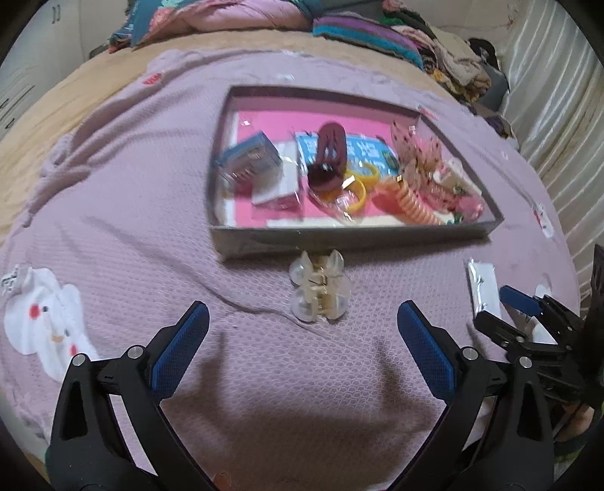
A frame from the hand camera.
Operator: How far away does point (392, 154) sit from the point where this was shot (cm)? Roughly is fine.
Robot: 26 centimeters
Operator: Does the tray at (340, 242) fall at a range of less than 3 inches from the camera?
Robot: no
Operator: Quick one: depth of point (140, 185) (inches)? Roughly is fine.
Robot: 7 inches
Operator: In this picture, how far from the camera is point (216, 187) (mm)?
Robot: 167 millimeters
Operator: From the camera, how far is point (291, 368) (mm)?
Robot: 128 millimeters
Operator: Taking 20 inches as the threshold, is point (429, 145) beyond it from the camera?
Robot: no
